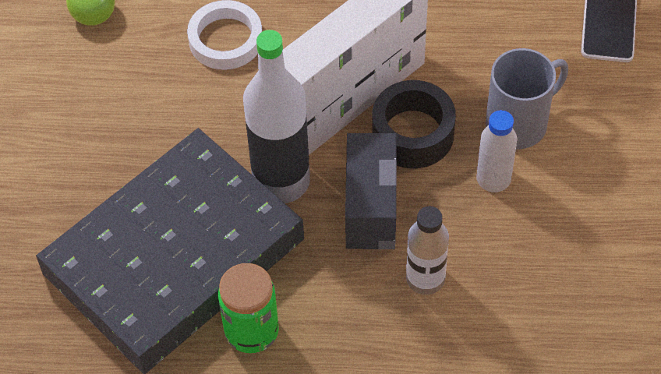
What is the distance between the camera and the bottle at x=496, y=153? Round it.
about 2.0 metres
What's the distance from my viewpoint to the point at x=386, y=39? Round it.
about 2.0 metres
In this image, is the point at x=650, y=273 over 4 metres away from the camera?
nope
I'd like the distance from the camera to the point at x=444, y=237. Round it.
about 1.9 metres
